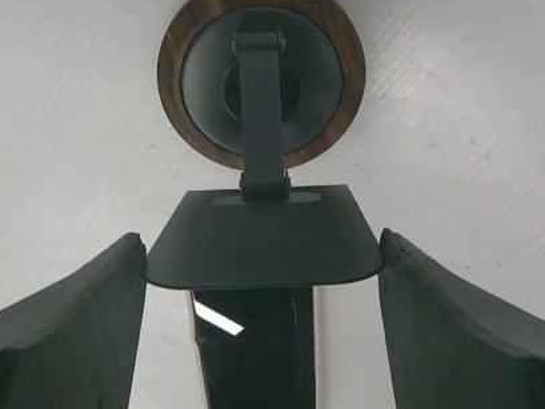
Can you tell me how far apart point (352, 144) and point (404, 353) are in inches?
6.16

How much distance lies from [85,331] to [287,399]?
263mm

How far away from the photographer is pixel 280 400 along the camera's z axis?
335 mm

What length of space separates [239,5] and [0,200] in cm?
17.8

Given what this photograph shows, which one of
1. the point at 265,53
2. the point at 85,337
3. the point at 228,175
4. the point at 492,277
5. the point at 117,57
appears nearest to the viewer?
the point at 85,337

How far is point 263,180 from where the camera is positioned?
0.606 ft

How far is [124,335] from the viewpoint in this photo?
11.7 centimetres

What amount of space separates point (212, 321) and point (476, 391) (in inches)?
9.55

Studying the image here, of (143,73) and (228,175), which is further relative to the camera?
(228,175)

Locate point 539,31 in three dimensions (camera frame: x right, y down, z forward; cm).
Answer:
(11.9, -7.8, 22.9)

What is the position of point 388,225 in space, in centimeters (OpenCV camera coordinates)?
(6.2, 1.1, 28.1)

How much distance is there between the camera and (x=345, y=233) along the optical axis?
0.156 meters

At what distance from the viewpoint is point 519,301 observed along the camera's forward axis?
11.83 inches

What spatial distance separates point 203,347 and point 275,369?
0.046 metres

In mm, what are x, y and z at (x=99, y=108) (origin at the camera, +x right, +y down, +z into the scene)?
(-87, -48, 259)

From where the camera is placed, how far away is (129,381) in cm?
12.6

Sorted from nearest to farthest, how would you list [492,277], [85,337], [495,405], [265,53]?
[495,405] → [85,337] → [265,53] → [492,277]

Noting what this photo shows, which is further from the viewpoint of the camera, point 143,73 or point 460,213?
point 460,213

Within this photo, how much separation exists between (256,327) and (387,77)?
0.159 meters

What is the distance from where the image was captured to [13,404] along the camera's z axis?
68 millimetres

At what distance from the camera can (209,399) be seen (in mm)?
338

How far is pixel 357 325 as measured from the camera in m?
0.315

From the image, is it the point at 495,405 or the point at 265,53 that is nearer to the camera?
the point at 495,405
